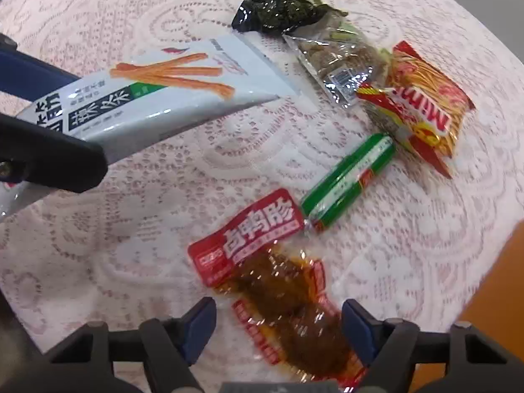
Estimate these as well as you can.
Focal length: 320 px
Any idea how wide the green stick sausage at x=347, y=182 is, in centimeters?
The green stick sausage at x=347, y=182 measures 2 cm across.

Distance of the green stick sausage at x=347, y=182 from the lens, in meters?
From the viewpoint of this photo, the green stick sausage at x=347, y=182 is 0.18 m away.

